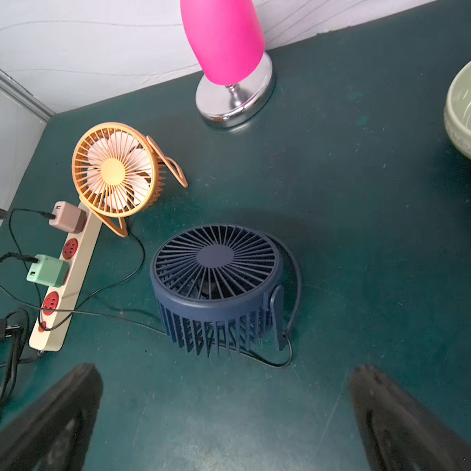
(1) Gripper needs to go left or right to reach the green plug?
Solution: Left
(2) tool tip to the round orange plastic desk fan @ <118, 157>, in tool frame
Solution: Left 15.5 cm; up 0.1 cm; forward 34.0 cm
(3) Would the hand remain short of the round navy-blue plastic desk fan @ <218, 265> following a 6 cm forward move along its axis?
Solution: Yes
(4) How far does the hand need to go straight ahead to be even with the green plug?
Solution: 28.5 cm
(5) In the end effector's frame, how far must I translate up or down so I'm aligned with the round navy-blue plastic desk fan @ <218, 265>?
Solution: Down 5.3 cm
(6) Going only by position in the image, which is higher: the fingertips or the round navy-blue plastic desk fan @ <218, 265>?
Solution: The round navy-blue plastic desk fan @ <218, 265>
